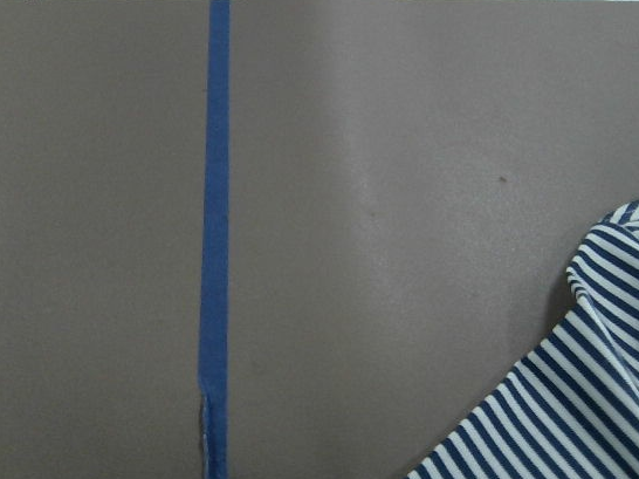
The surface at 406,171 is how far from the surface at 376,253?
Roughly 43 mm.
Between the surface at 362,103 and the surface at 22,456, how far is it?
My estimate is 193 mm.
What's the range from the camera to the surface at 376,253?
214 mm from the camera.
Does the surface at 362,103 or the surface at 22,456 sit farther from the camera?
The surface at 362,103 is further.
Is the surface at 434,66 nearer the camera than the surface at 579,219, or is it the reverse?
the surface at 579,219
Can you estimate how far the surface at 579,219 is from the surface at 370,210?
Around 88 mm.
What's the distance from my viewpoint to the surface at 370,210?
Approximately 224 mm.
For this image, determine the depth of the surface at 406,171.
It's roughly 235 mm from the lens.
